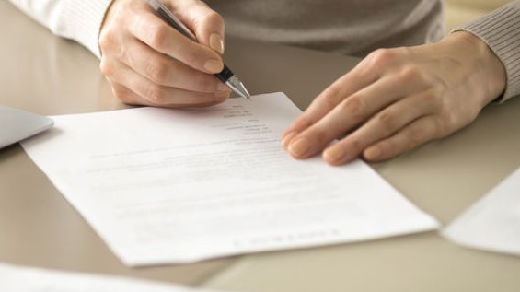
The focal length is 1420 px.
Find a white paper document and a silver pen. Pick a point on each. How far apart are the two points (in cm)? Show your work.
White paper document: at (211, 181), depth ≈ 94.1 cm
Silver pen: at (175, 24), depth ≈ 109.6 cm
Offset across the image ≈ 11.8 cm
Depth offset = 109.6 − 94.1 = 15.5 cm
Straight-line distance = √(offset across the image² + depth offset²) = √(11.8² + 15.5²) = 19.5 cm
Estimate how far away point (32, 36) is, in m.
1.225
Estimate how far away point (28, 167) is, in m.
0.965
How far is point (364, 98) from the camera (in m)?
1.017
